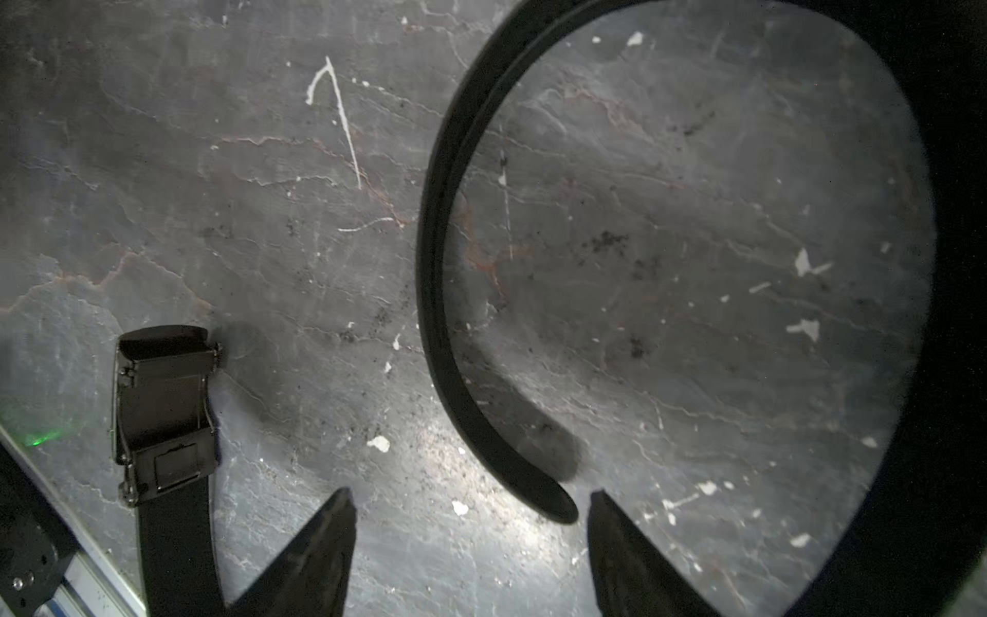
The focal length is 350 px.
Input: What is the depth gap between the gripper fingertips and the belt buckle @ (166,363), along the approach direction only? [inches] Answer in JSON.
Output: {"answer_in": 3.5}
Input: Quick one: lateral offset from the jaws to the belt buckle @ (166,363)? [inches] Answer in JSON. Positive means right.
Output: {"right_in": -6.6}
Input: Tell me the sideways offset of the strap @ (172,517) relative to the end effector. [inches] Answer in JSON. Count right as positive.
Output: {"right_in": -6.8}
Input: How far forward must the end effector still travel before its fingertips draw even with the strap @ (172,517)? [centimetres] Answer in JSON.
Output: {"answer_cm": 6.2}
